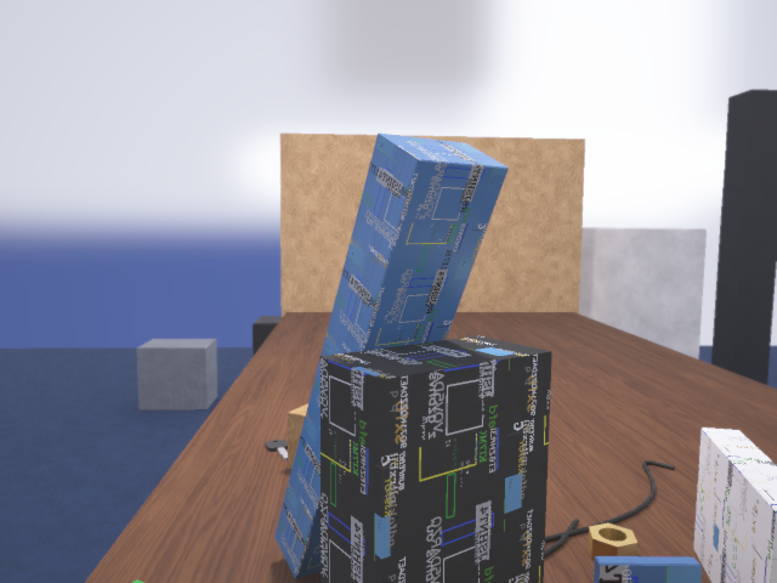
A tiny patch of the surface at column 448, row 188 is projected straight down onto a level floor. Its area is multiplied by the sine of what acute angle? 26 deg
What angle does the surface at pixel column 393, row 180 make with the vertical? 0 deg
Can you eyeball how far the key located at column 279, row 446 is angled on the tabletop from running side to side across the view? 66 deg
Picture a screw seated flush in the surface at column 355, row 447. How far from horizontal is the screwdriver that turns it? 0 deg
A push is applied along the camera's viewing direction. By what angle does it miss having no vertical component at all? 6 deg
